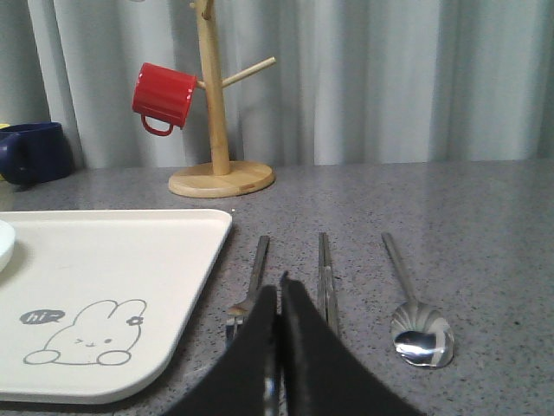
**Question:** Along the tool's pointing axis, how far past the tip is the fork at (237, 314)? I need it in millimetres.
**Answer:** 139

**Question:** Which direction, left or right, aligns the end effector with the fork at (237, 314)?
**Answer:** left

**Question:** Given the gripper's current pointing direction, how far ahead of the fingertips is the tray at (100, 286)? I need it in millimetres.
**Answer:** 202

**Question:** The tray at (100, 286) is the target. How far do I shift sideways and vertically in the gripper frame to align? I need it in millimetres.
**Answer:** 146 left; 119 down

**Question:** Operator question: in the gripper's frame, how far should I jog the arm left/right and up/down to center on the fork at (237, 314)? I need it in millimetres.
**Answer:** 28 left; 99 down

